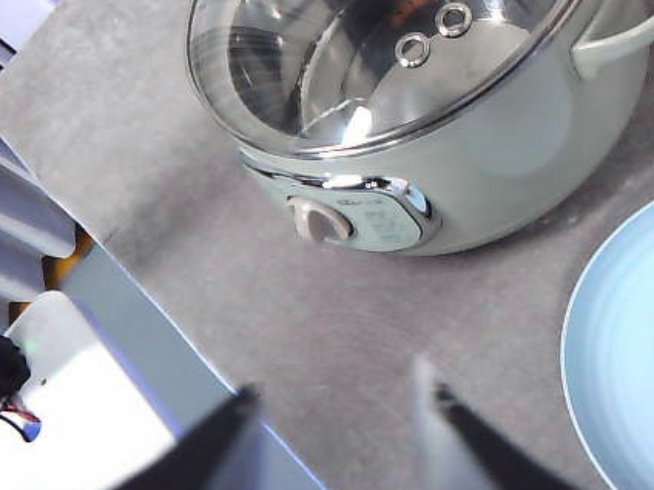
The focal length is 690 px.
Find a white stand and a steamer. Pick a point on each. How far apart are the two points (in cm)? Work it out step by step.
White stand: at (10, 436), depth: about 59.3 cm
Steamer: at (502, 142), depth: about 32.9 cm
Offset in the image plane: about 41.3 cm
Depth offset = 59.3 - 32.9 = 26.4 cm
Straight-line distance = sqrt(offset in the image plane^2 + depth offset^2) = sqrt(41.3^2 + 26.4^2) = 49.0 cm
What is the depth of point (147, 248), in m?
0.55
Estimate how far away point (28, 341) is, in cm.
66.2
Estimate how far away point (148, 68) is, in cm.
64.4
